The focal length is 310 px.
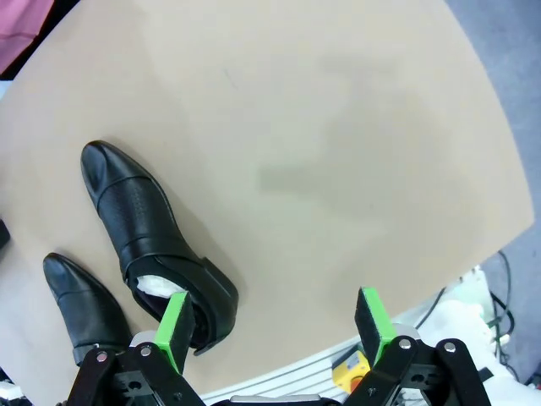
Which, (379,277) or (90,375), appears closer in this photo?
(90,375)

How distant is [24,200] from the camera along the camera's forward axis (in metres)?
0.38

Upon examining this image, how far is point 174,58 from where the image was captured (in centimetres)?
31.0

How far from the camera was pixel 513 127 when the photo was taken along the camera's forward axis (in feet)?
3.43

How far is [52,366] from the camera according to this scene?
18.60 inches

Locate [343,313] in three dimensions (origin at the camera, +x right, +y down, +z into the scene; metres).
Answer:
(0.094, 0.134, 0.373)

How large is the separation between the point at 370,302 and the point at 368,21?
30.2 cm

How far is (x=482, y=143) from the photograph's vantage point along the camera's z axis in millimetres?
303

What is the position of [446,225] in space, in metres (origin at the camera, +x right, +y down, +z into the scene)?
(0.215, 0.020, 0.333)

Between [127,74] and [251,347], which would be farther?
[251,347]

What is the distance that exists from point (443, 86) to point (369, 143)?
0.376ft

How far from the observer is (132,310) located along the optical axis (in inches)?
15.81

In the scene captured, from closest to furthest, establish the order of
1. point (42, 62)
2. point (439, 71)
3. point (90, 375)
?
1. point (90, 375)
2. point (439, 71)
3. point (42, 62)

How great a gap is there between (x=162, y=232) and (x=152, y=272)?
4.7 centimetres

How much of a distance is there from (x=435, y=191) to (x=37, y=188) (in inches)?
21.51

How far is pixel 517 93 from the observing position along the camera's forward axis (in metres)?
1.00

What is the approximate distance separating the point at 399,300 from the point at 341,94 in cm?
26.4

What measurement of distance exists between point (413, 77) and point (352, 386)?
50.7 centimetres

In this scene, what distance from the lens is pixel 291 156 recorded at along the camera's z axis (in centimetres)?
32.9

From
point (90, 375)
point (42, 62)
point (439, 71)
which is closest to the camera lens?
point (90, 375)

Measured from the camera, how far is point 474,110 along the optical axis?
0.964 ft

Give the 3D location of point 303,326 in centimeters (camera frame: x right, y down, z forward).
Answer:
(4.2, 15.3, 38.3)

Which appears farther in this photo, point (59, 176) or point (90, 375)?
point (59, 176)
